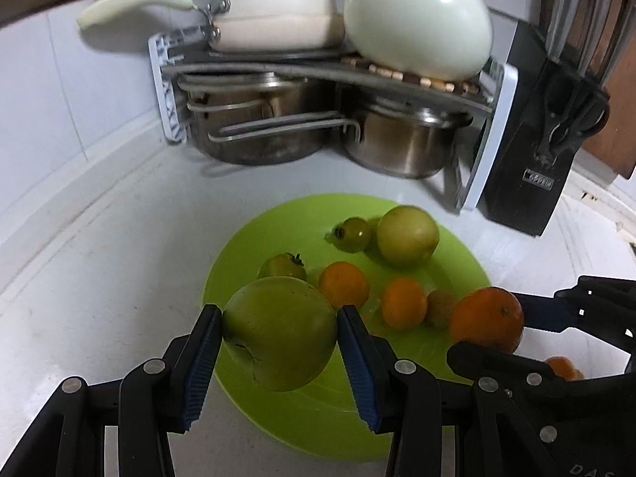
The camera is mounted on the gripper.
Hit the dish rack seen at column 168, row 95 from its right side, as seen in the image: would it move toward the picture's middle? no
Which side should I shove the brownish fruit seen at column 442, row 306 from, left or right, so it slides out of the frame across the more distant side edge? right
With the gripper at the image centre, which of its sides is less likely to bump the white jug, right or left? left
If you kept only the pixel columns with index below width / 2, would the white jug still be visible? no
